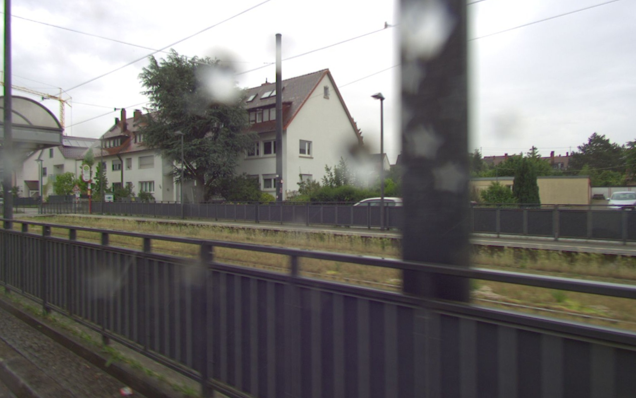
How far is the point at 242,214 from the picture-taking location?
18823mm

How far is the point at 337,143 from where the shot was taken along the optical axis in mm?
38000

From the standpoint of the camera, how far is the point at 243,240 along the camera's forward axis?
14075 millimetres

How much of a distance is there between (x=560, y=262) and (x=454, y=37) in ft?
27.9

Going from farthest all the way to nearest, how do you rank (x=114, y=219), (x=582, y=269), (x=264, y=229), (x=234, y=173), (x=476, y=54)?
(x=234, y=173), (x=114, y=219), (x=264, y=229), (x=582, y=269), (x=476, y=54)

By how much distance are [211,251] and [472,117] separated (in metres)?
10.4

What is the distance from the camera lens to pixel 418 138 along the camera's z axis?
165 centimetres

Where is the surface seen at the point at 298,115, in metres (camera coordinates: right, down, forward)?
(-1.66, -6.63, 33.56)

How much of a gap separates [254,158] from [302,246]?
23860mm

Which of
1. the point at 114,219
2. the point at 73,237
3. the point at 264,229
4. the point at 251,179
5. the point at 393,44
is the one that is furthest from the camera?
the point at 251,179

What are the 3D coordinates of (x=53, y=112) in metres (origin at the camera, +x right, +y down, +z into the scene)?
(-5.22, -1.65, 7.85)

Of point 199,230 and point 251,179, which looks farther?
point 251,179

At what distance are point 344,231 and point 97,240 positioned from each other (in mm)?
8896

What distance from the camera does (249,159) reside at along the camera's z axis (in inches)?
1390

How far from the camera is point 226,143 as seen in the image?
101 feet

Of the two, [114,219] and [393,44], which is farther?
[114,219]

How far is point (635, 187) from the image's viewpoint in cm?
7133

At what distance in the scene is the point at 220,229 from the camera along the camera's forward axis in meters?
16.0

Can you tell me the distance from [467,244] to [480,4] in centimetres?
924

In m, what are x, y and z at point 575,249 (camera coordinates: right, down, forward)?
(5.27, 1.00, 8.78)

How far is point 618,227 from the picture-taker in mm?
10335

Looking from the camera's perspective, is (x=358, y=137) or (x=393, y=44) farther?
(x=358, y=137)

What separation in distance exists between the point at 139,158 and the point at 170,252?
3893 centimetres
